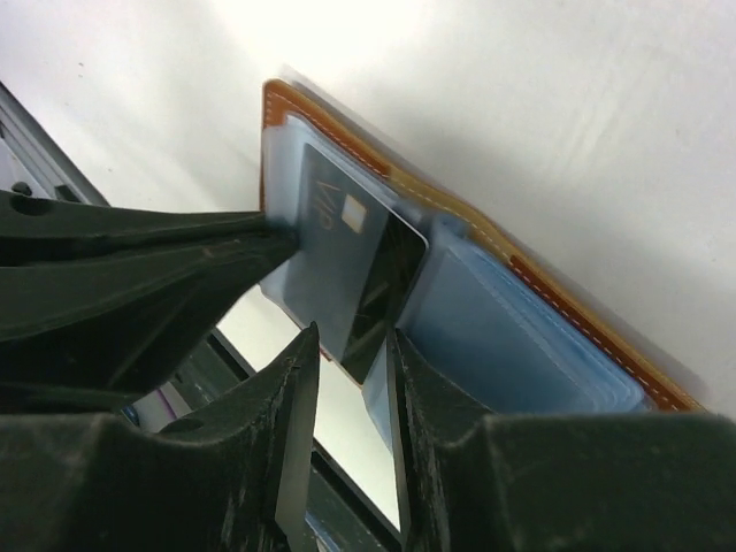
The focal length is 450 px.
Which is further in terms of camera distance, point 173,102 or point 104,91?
point 104,91

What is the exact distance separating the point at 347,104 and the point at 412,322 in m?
0.070

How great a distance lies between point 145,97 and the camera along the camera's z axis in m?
0.235

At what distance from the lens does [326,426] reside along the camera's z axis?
0.784 feet

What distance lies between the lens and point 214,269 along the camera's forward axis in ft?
0.488

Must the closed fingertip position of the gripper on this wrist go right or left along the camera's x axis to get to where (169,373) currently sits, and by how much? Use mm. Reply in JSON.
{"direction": "left", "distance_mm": 69}

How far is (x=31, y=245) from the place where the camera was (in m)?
0.119

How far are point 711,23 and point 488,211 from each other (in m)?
0.057

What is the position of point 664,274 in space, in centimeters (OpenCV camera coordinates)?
(6.3, -0.1, 9.6)

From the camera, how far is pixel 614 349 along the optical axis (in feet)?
0.336

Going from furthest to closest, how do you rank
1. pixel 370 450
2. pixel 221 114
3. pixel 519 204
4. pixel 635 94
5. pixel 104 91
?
1. pixel 104 91
2. pixel 370 450
3. pixel 221 114
4. pixel 519 204
5. pixel 635 94

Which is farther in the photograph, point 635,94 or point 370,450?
point 370,450

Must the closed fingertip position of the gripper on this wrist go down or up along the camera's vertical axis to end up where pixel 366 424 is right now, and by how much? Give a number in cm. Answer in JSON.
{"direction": "down", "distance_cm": 4.8}

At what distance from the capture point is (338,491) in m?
0.271

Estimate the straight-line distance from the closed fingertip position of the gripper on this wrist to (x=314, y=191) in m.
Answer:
0.050

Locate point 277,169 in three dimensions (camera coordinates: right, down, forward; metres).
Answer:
(-0.032, -0.037, 0.152)

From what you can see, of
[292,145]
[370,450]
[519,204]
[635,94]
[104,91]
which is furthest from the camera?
[104,91]

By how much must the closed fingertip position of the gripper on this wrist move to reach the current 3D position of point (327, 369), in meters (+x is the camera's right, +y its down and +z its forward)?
(-0.015, 0.023, 0.064)

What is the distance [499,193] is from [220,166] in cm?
14.1

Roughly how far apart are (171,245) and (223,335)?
0.171 metres

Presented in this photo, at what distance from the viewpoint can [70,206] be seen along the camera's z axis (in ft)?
0.430

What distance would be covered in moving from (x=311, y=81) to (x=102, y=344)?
109 mm

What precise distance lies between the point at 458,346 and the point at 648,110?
0.232 feet

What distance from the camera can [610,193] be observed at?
9.7cm

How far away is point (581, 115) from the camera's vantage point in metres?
0.095

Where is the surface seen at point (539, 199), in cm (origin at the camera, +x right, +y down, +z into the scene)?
(4.1, -1.9, 10.9)

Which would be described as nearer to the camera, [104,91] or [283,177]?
[283,177]
